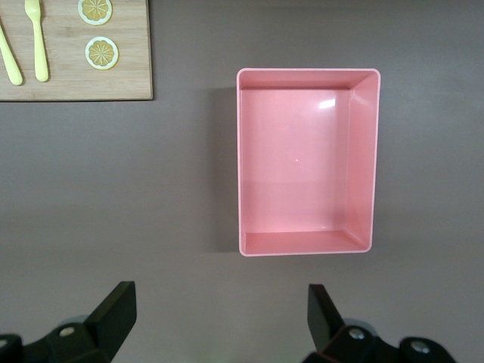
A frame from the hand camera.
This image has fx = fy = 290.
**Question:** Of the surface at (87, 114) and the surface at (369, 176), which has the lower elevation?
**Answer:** The surface at (87, 114)

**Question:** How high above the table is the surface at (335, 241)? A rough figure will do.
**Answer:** Roughly 5 cm

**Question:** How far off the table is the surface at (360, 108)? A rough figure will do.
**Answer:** Roughly 4 cm

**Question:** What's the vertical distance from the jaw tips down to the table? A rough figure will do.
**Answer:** Roughly 44 cm

